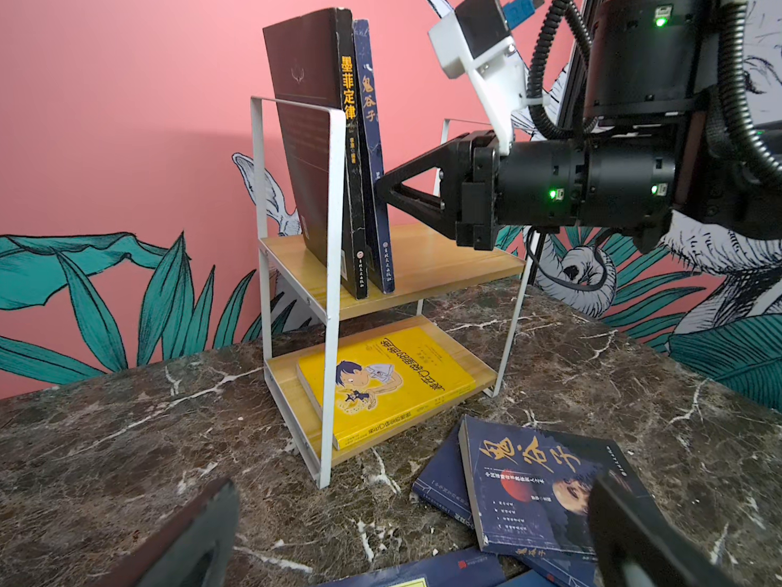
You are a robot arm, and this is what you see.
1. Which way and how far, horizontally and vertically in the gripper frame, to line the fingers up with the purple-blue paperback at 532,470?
15 centimetres to the right and 28 centimetres down.
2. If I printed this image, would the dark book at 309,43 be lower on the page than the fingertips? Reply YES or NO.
NO.
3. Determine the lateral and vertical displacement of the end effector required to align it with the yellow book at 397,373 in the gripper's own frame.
1 centimetre to the left and 23 centimetres down.
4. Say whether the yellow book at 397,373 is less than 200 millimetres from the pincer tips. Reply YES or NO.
NO.
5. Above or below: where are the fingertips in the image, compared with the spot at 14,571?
In the image, the fingertips are above the spot at 14,571.
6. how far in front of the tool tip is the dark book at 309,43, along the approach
26 centimetres.
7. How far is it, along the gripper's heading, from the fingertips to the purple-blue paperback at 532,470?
22 centimetres.
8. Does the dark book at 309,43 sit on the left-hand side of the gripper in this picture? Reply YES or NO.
YES.
